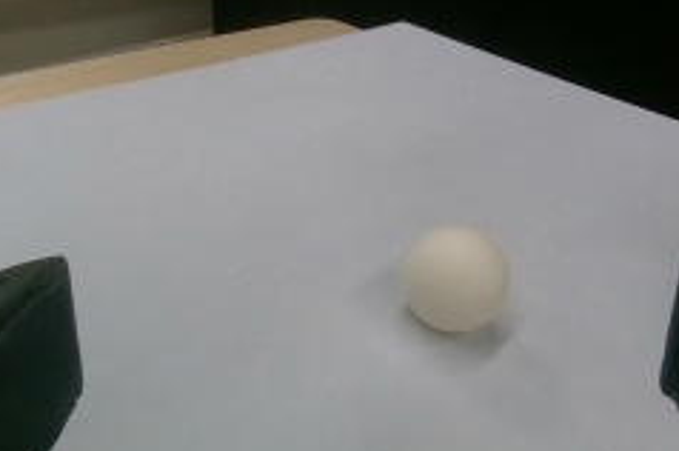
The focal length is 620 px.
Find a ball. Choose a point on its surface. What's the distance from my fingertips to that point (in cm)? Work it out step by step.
Where the fingertips would meet: pixel (361, 281), depth: about 11.4 cm
Ball: pixel (457, 278), depth: about 21.9 cm
Ahead = object depth - fingertip depth = 21.9 - 11.4 = 10.5 cm
Right of the fingertips: about 4.3 cm
Down from the fingertips: about 0.6 cm
Distance = sqrt(ahead^2 + right^2 + down^2) = sqrt(10.5^2 + 4.3^2 + 0.6^2) = 11.4 cm
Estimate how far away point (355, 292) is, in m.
0.258
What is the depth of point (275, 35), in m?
0.575
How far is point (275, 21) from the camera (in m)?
1.370
